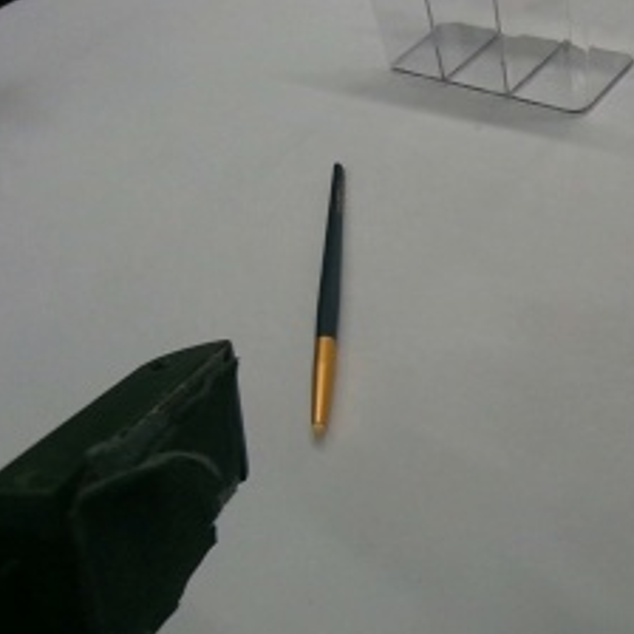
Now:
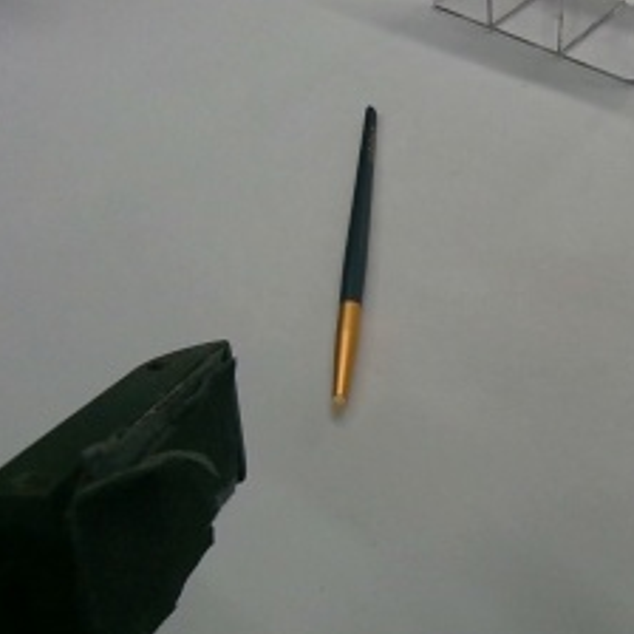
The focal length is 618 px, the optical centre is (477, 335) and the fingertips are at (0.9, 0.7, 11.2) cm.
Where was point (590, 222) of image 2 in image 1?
[545, 241]
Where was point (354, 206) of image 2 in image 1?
[326, 253]
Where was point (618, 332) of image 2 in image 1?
[580, 338]
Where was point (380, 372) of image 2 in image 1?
[357, 399]
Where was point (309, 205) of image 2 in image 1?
[286, 256]
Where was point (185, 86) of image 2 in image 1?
[170, 165]
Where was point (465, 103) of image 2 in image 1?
[424, 149]
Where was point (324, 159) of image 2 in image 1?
[297, 215]
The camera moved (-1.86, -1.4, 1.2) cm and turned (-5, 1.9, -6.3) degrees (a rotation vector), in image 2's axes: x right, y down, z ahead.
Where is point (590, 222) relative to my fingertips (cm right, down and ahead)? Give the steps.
In image 1: (545, 241)
Lens distortion: small
Corrected for the turn = (545, 241) rotated by (5, -1.9, 6.3) degrees = (538, 193)
Disparity in x = 538 - 590 = -52 px
Pixels from centre = 538 - 477 = 61 px
Depth = (focal length · move right - pixels from centre · move ahead) / disparity = (618 · (-1.86) - 61 · 1.2) / (-52) = (-1149.48 - 73.2) / (-52) = -1222.68 / (-52) = 23.5 cm
Right of the camera = (x - centre x) · depth / focal length = (590 - 477) · 23.5 / 618 = 4.3 cm
Down from the camera = (y - centre y) · depth / focal length = (222 - 335) · 23.5 / 618 = -4.3 cm
From the fingertips = (right, down, depth) - fingertips = (4.3, -4.3, 23.5) - (0.9, 0.7, 11.2) = (3.4, -5.0, 12.3) cm
Between the fingers? no
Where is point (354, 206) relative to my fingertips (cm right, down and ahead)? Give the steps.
In image 1: (326, 253)
Lens distortion: small
Corrected for the turn = (326, 253) rotated by (5, -1.9, 6.3) degrees = (315, 179)
Disparity in x = 315 - 354 = -39 px
Pixels from centre = 315 - 477 = -162 px
Depth = (focal length · move right - pixels from centre · move ahead) / disparity = (618 · (-1.86) - (-162) · 1.2) / (-39) = (-1149.48 - (-194.4)) / (-39) = -955.08 / (-39) = 24.5 cm
Right of the camera = (x - centre x) · depth / focal length = (354 - 477) · 24.5 / 618 = -4.9 cm
Down from the camera = (y - centre y) · depth / focal length = (206 - 335) · 24.5 / 618 = -5.1 cm
From the fingertips = (right, down, depth) - fingertips = (-4.9, -5.1, 24.5) - (0.9, 0.7, 11.2) = (-5.8, -5.8, 13.3) cm
Between the fingers? no
